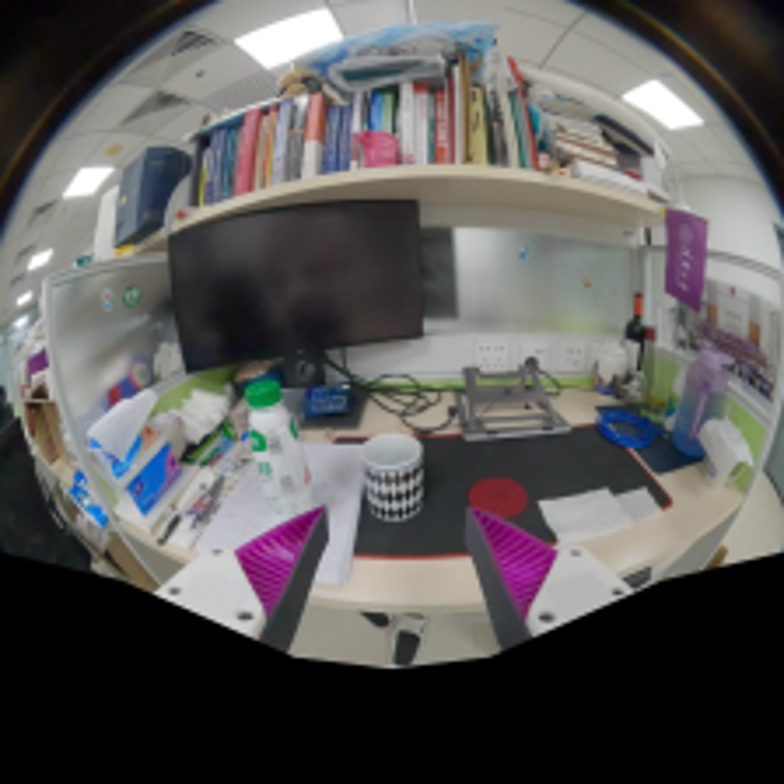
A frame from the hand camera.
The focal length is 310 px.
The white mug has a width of 0.07 m.
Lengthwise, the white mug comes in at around 0.12 m.
